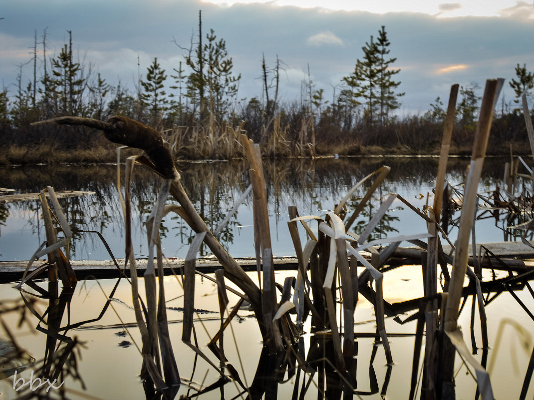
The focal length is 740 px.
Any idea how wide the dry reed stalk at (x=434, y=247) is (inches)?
0.5 inches
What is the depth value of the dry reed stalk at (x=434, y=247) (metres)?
0.922 metres
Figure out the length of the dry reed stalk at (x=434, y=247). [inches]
14.6 inches
